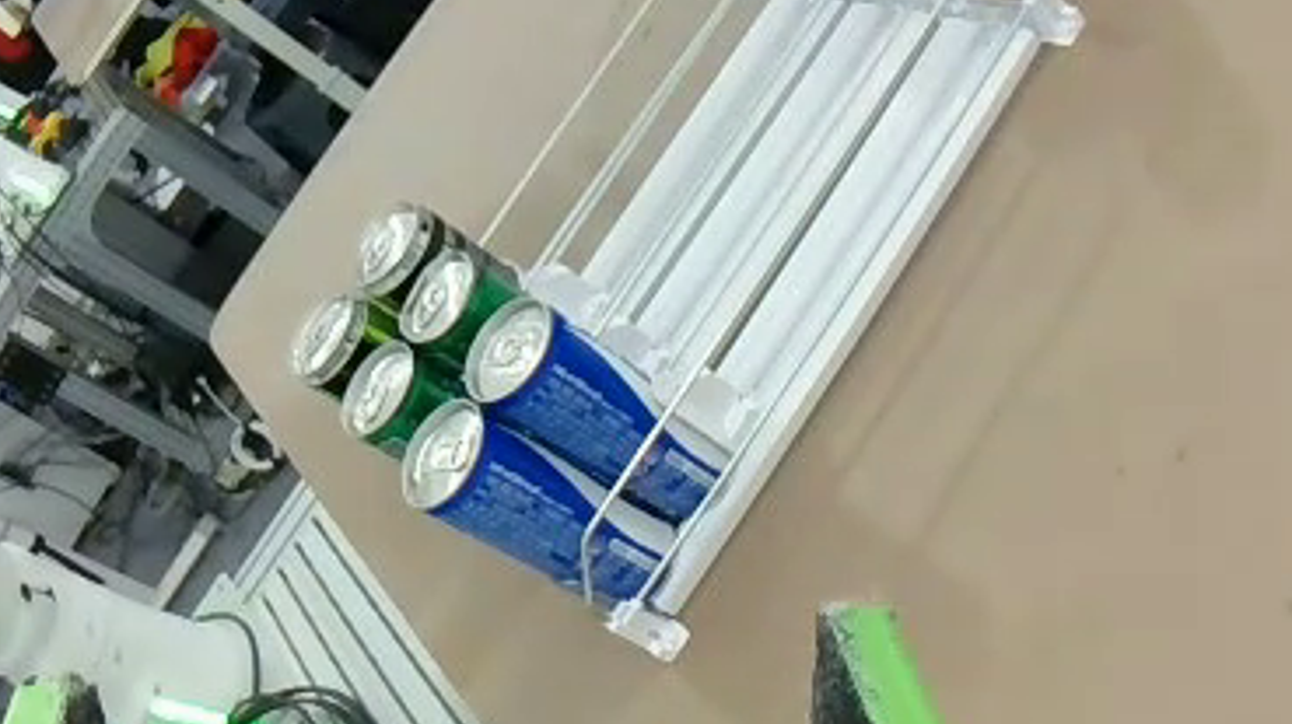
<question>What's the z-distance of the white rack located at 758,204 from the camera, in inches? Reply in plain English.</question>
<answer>The distance from the camera to the white rack located at 758,204 is 27.4 inches.</answer>
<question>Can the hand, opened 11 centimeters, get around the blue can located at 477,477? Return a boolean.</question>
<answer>True</answer>
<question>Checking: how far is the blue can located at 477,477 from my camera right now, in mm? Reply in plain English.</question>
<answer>The blue can located at 477,477 has a depth from the camera of 530 millimeters.</answer>
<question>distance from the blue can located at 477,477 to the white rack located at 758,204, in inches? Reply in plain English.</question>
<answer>distance from the blue can located at 477,477 to the white rack located at 758,204 is roughly 10.1 inches</answer>
